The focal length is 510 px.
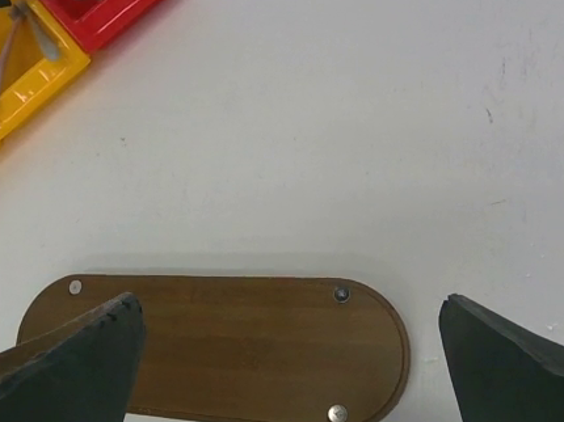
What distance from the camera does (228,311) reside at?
35.3cm

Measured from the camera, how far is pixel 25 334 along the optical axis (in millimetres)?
403

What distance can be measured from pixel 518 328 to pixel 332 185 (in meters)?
0.289

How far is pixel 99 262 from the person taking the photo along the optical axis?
0.439m

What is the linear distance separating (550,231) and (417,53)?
17.7 centimetres

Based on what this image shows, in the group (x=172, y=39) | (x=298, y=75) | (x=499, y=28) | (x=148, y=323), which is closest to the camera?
(x=148, y=323)

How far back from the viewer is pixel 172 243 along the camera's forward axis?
1.385 ft

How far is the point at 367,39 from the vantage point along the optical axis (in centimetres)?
43.6

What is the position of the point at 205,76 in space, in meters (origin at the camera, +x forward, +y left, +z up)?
(0.480, 0.070, 0.123)

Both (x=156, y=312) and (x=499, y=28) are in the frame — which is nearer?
(x=156, y=312)

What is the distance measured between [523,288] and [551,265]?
23 mm

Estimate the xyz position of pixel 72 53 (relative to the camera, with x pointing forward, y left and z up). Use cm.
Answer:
(49.1, 19.5, 14.7)

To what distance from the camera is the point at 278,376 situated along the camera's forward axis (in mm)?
324

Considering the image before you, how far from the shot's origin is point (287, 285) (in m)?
0.346

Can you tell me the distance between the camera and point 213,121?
457 mm

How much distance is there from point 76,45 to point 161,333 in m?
0.295

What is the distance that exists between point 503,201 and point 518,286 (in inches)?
2.39

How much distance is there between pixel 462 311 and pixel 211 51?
0.416 meters

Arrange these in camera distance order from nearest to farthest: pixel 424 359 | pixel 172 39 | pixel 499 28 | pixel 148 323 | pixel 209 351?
pixel 424 359 < pixel 209 351 < pixel 148 323 < pixel 499 28 < pixel 172 39

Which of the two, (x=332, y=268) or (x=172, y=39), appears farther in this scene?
(x=172, y=39)

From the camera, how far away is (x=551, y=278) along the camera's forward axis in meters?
0.317

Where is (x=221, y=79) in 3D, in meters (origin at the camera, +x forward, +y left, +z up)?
(0.473, 0.055, 0.119)

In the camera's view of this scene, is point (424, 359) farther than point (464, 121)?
No
